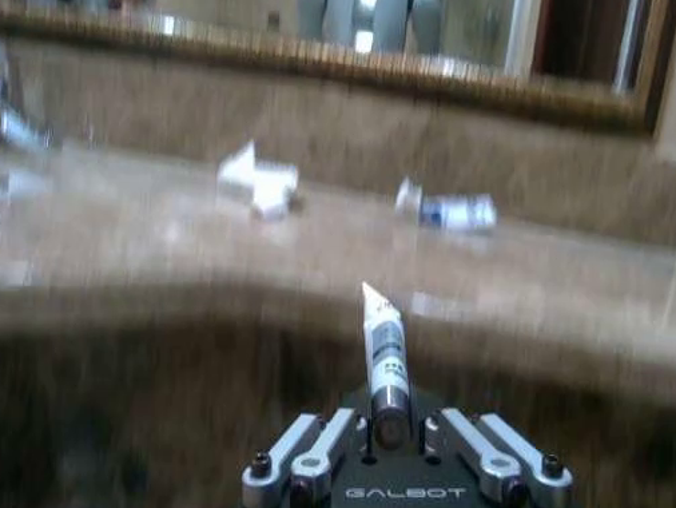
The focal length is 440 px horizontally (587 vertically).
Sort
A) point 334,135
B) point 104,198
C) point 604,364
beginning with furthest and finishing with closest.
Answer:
1. point 334,135
2. point 104,198
3. point 604,364

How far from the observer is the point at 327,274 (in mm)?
423

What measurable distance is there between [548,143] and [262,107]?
472 mm

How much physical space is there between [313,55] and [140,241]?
38.4cm

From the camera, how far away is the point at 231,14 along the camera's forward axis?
7.751 ft

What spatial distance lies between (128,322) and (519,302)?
366 mm

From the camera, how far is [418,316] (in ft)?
1.303

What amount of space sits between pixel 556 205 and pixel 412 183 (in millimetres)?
233

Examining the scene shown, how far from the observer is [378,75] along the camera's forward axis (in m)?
0.701

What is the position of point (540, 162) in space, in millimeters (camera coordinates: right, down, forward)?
(323, -109, 671)

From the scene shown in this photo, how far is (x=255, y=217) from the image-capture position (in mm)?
562

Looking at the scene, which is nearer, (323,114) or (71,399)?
(71,399)

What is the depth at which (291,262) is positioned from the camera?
0.437 m

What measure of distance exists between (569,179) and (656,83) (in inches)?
6.58

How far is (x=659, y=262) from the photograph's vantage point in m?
0.590

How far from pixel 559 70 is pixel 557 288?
3.703 ft

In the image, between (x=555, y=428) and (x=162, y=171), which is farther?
(x=162, y=171)

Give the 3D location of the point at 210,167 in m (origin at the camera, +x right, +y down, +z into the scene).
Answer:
(-0.224, -0.114, 0.789)

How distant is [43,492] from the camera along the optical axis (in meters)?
0.434

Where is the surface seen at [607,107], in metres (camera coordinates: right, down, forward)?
(0.410, -0.167, 0.635)

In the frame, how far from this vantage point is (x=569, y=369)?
37.8cm

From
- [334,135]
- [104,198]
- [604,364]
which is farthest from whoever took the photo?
[334,135]

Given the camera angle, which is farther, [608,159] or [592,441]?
[608,159]
